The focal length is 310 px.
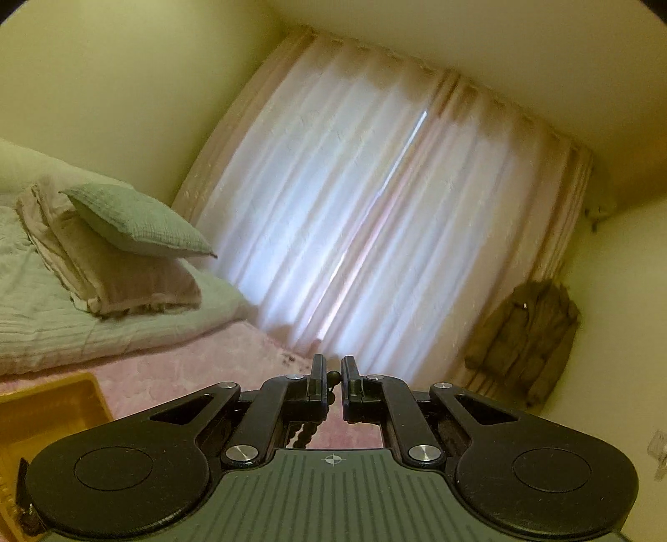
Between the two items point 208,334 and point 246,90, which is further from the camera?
point 246,90

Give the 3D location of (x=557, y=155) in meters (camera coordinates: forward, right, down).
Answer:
(1.693, 1.655, -0.980)

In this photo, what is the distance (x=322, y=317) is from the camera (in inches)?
77.78

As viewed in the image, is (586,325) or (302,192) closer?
(586,325)

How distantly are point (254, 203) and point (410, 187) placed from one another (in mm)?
1080

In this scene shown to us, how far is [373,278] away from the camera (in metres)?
1.934

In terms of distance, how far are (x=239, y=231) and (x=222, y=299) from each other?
98.4 centimetres

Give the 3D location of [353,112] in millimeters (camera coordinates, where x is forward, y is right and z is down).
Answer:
(1975, 151, -1257)

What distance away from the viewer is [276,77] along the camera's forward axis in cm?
206.8

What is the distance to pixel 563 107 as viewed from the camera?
138.5 centimetres

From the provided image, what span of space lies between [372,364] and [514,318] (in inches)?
37.06

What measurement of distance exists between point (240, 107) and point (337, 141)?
2.917 feet

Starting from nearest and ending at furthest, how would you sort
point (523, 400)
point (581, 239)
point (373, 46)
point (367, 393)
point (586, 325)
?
point (367, 393)
point (586, 325)
point (523, 400)
point (581, 239)
point (373, 46)

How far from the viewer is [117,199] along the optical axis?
0.670 m

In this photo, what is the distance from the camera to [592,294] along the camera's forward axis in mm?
1428

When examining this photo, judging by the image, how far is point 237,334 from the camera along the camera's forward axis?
4.292 ft

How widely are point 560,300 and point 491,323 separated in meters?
0.491

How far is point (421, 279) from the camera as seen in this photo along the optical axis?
1.887 metres

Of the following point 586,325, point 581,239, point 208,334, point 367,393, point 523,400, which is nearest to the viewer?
point 367,393

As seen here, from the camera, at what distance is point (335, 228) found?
6.521 ft

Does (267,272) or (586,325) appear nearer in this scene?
(586,325)

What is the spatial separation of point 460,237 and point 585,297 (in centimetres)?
94.6

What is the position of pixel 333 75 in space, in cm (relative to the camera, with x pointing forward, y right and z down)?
(199.6, 0.8, -164.5)
